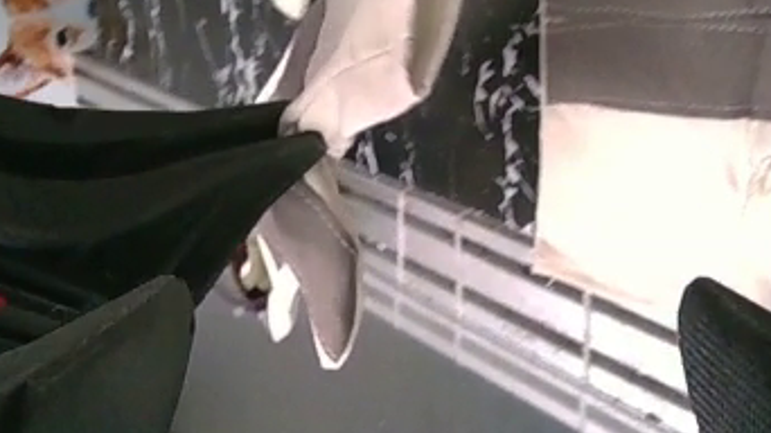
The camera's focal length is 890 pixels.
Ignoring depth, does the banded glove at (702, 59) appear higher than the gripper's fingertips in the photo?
yes
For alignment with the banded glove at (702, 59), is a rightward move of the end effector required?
yes
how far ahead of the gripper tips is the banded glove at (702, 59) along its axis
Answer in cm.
about 17.6 cm
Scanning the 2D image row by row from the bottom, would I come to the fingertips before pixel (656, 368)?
no
